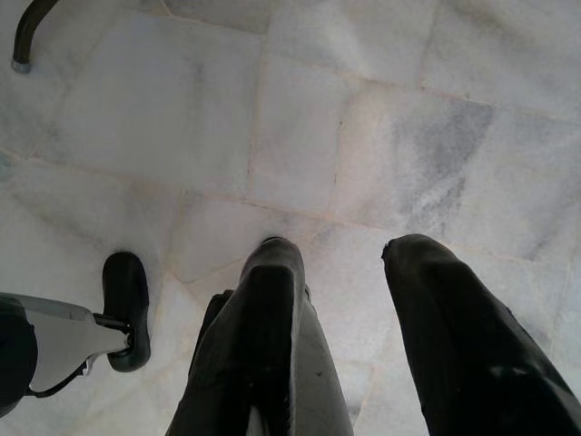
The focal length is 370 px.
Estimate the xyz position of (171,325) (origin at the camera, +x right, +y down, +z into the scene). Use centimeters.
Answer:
(-20.6, 19.2, 63.1)

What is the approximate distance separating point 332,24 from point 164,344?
0.62m

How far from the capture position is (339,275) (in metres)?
0.63

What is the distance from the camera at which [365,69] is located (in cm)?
62.6

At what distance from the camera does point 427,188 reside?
24.85 inches

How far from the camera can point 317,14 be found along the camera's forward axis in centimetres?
62.1

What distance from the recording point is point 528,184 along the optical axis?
0.64 m

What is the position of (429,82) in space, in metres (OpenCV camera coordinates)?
(0.240, -0.227, 0.630)

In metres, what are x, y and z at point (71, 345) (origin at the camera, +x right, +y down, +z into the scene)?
(-0.233, 0.140, 0.389)

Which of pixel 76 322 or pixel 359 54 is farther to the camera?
pixel 359 54

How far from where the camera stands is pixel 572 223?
63.7cm

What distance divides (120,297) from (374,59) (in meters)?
0.58

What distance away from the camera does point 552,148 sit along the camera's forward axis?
0.64m

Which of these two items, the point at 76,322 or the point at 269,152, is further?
the point at 269,152

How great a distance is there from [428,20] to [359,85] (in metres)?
0.17

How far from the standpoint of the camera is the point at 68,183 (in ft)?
2.05

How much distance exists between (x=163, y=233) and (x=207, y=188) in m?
0.11

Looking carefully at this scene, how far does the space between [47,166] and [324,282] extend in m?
0.51

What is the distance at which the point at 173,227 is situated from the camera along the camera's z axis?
0.63m

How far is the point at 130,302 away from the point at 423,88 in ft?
1.99
